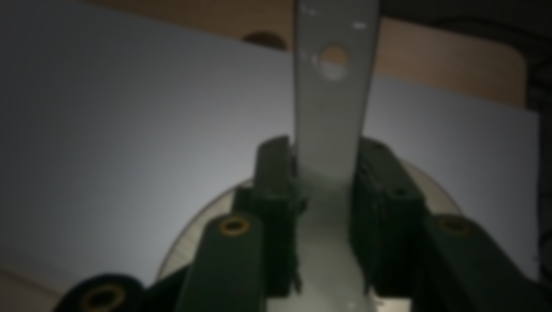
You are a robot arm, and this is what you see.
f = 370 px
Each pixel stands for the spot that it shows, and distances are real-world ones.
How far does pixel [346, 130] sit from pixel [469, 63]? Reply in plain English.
A string stretched from pixel [469, 63] to pixel [346, 130] would measure 12.5 inches.
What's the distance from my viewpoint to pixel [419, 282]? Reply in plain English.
In this image, the depth of pixel [419, 282] is roughly 2.9 inches.
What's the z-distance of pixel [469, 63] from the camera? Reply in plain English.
Looking through the camera, pixel [469, 63] is about 13.6 inches away.
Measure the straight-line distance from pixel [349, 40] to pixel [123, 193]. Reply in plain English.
The 3D distance between pixel [349, 40] and pixel [123, 193] comes to 9.2 inches.
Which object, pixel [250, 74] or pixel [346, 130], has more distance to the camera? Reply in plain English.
Of pixel [250, 74] and pixel [346, 130], the one farther from the camera is pixel [250, 74].
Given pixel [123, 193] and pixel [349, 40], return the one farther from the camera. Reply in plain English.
In this photo, of pixel [123, 193] and pixel [349, 40], the more distant one is pixel [123, 193].
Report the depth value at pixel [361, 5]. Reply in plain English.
The z-distance from the camera to pixel [361, 5] is 3.1 inches.
